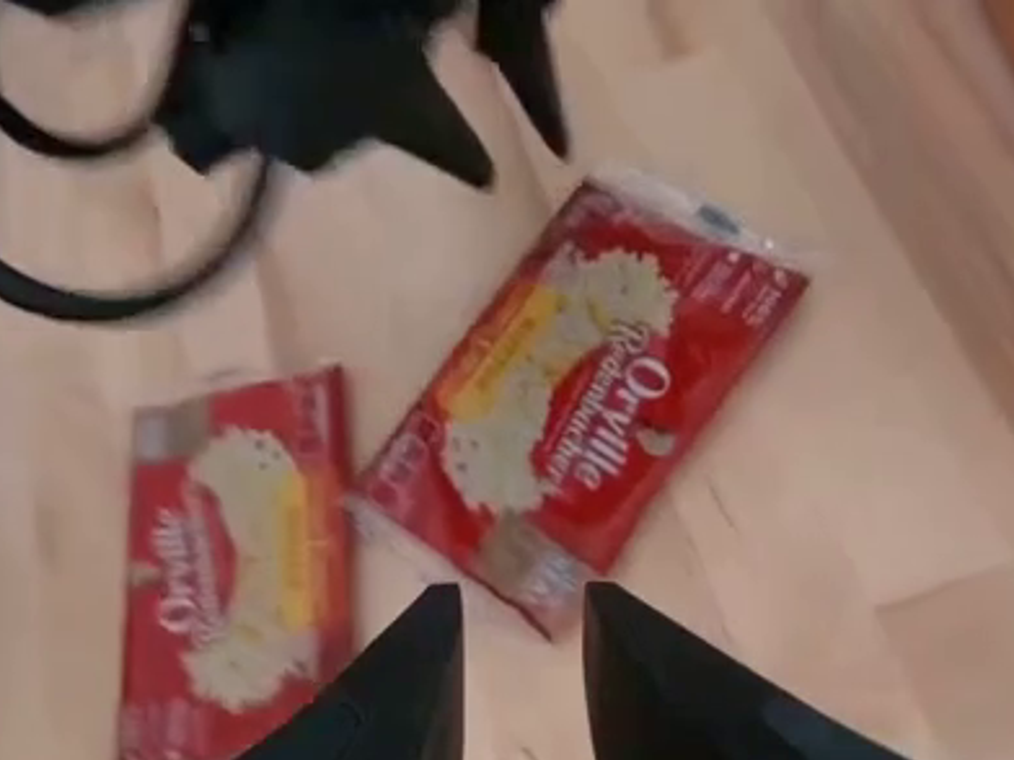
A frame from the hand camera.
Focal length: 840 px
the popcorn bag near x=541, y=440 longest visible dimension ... 17.3 cm.
